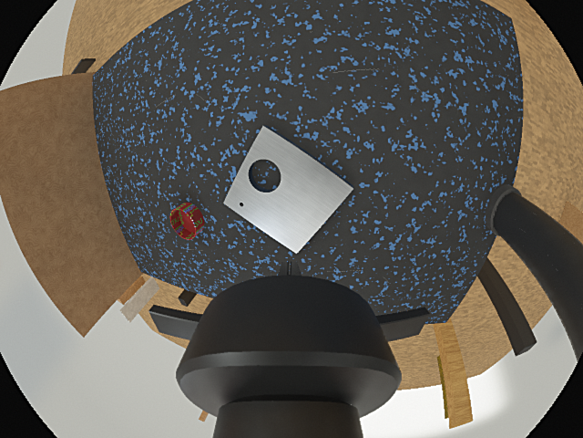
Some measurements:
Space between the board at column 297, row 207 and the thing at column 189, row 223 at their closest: 7cm
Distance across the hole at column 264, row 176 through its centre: 5cm
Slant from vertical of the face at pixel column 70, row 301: 0°
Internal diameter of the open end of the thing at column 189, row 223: 6cm
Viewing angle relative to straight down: 31°
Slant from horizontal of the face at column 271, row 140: 0°
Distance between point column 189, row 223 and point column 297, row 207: 23cm
